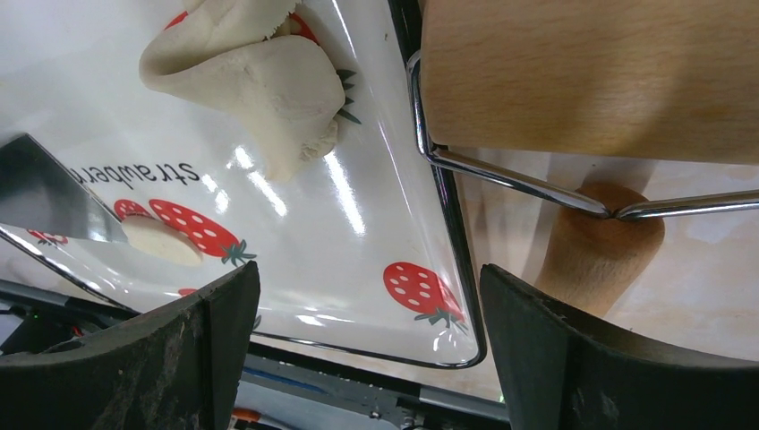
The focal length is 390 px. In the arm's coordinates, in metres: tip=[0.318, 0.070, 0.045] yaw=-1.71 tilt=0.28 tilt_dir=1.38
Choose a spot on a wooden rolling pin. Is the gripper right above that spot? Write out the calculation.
Wooden rolling pin: at (623, 76)
Going straight down, the gripper lands at: (388, 218)
Gap right in the picture ≈ 0.047 m
Gap up in the picture ≈ 0.095 m
Picture right, in the arm's axes = (cos(yaw), sin(yaw)) = (cos(-1.71), sin(-1.71)) = (-0.139, -0.990)
Picture up, in the arm's axes = (-sin(yaw), cos(yaw)) = (0.990, -0.139)
Move = gap right × picture right + gap up × picture up = 0.047 × (-0.139, -0.990) + 0.095 × (0.990, -0.139) = (0.088, -0.060) m
Goal = tip + move = (0.318, 0.070) + (0.088, -0.060) = (0.406, 0.010) m
Distance to move = √(0.088² + (-0.060)²) = 0.107 m
Lined up (within 0.02 m)? 0.107 ≥ 0.02, so no
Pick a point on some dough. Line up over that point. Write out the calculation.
Dough: at (154, 237)
Going straight down, the gripper lands at: (388, 218)
Gap right in the picture ≈ -0.150 m
Gap up in the picture ≈ -0.064 m
Picture right, in the arm's axes = (cos(yaw), sin(yaw)) = (cos(-1.71), sin(-1.71)) = (-0.139, -0.990)
Picture up, in the arm's axes = (-sin(yaw), cos(yaw)) = (0.990, -0.139)
Move = gap right × picture right + gap up × picture up = -0.150 × (-0.139, -0.990) + (-0.064) × (0.990, -0.139) = (-0.043, 0.157) m
Goal = tip + move = (0.318, 0.070) + (-0.043, 0.157) = (0.275, 0.227) m
Distance to move = √((-0.043)² + 0.157²) = 0.163 m
Lined up already (within 0.02 m)? 0.163 ≥ 0.02, so no
